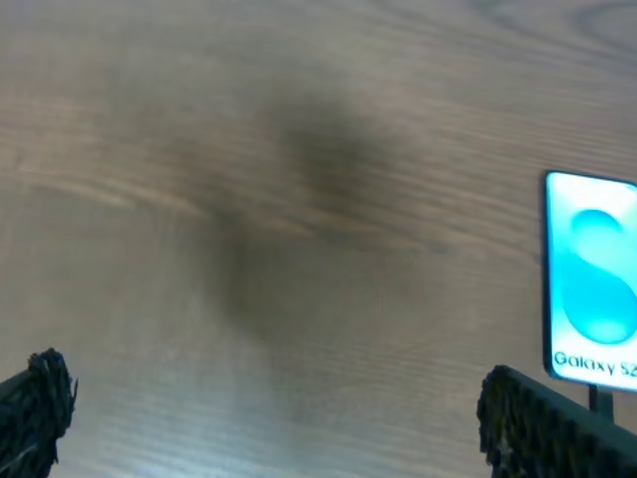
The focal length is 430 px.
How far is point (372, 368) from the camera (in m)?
0.293
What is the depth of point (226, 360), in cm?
29.1
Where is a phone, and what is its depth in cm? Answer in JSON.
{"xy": [600, 331], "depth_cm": 29.8}
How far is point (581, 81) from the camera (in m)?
0.374
